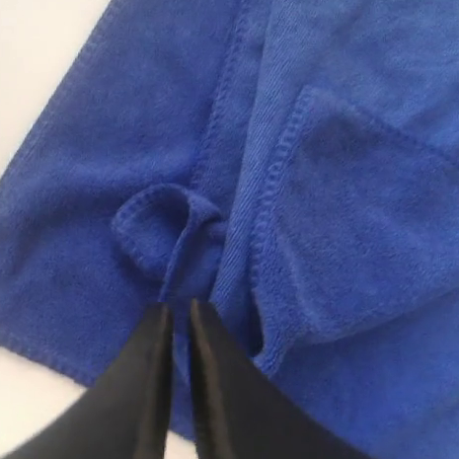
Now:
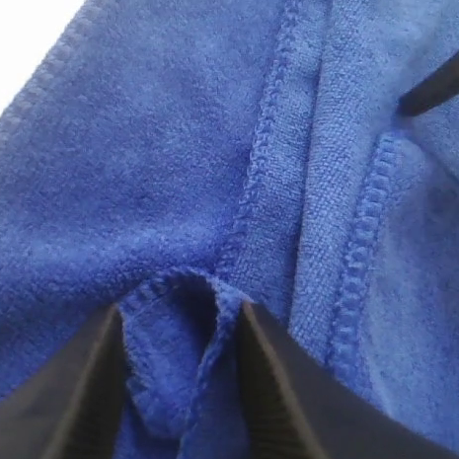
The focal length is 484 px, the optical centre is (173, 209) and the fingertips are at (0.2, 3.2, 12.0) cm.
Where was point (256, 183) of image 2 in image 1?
[215, 124]
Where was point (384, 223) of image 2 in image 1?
[298, 145]
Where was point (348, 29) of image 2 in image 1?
[281, 12]
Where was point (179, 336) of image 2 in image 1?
[163, 225]
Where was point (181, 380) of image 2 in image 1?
[163, 250]
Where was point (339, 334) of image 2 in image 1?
[258, 216]
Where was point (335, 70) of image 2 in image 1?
[270, 42]
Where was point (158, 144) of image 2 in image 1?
[151, 102]
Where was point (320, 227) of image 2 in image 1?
[252, 151]
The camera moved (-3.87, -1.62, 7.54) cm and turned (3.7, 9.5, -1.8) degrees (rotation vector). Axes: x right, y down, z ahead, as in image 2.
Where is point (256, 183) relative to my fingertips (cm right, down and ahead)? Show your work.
Same point in image 1: (215, 124)
Lens distortion: small
Without the rotation = (215, 124) rotated by (-3.7, -9.5, 1.8) degrees = (137, 156)
Disparity in x = 137 - 256 = -119 px
Pixels from centre = 137 - 173 = -36 px
Depth = (focal length * move right - pixels from centre * move ahead) / disparity = (484 * (-3.87) - (-36) * 7.54) / (-119) = (-1873.08 - (-271.44)) / (-119) = -1601.64 / (-119) = 13.5 cm
Right of the camera = (x - centre x) * depth / focal length = (256 - 173) * 13.5 / 484 = 2.3 cm
Down from the camera = (y - centre y) * depth / focal length = (183 - 209) * 13.5 / 484 = -0.7 cm
Offset = (right, down, depth) - fingertips = (2.3, -0.7, 13.5) - (0.2, 3.2, 12.0) = (2.1, -3.9, 1.5) cm
Between the fingers? no
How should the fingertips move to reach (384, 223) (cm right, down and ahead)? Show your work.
Same point in image 1: (298, 145)
Lens distortion: small
Without the rotation = (298, 145) rotated by (-3.7, -9.5, 1.8) degrees = (216, 181)
Disparity in x = 216 - 384 = -168 px
Pixels from centre = 216 - 173 = 43 px
Depth = (focal length * move right - pixels from centre * move ahead) / disparity = (484 * (-3.87) - 43 * 7.54) / (-168) = (-1873.08 - 324.22) / (-168) = -2197.3 / (-168) = 13.1 cm
Right of the camera = (x - centre x) * depth / focal length = (384 - 173) * 13.1 / 484 = 5.7 cm
Down from the camera = (y - centre y) * depth / focal length = (223 - 209) * 13.1 / 484 = 0.4 cm
Offset = (right, down, depth) - fingertips = (5.7, 0.4, 13.1) - (0.2, 3.2, 12.0) = (5.5, -2.8, 1.1) cm
Between the fingers? no
